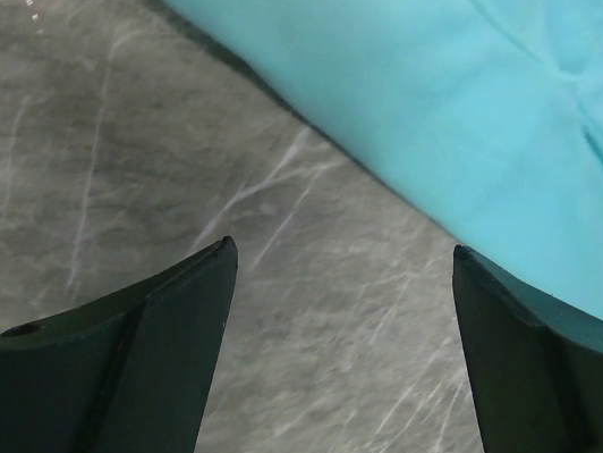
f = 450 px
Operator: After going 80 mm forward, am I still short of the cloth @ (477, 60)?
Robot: Yep
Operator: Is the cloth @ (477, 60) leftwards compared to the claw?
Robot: Nope
